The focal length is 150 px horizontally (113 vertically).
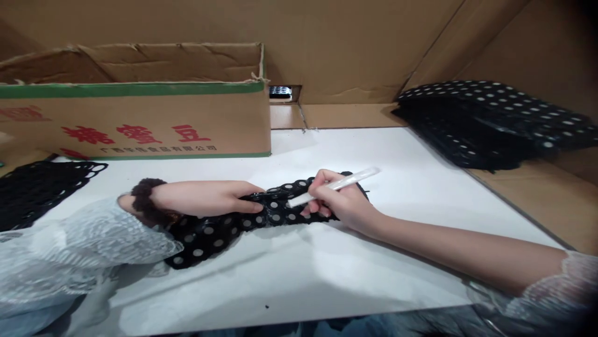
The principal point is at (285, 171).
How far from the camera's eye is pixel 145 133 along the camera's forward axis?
23.0 centimetres

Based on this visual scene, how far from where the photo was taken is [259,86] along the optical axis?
0.577 feet

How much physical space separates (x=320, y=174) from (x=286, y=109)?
37.2 centimetres

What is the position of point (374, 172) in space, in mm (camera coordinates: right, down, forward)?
(100, 2, 166)

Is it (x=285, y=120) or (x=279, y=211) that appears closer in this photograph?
(x=279, y=211)

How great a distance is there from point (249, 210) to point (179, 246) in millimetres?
87

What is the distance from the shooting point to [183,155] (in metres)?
0.281

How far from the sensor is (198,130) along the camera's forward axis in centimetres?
26.0

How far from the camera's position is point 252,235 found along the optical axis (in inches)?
7.68

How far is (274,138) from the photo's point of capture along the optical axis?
0.359m

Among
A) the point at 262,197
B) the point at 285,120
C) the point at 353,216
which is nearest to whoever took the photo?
the point at 353,216

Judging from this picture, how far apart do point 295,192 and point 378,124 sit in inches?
14.69

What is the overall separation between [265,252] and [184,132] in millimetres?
257

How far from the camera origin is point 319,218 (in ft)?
0.678

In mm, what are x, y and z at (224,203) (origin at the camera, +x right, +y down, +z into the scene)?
(-61, 42, 147)

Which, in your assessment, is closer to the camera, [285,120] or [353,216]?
[353,216]

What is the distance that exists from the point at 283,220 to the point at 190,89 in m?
0.235

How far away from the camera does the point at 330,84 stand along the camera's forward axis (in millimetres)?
428

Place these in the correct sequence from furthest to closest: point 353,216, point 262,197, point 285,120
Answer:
point 285,120 > point 262,197 > point 353,216

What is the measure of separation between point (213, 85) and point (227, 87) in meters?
0.016

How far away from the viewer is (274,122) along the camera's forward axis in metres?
0.407

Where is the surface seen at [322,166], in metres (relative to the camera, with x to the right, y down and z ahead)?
(0.071, -0.012, 0.288)
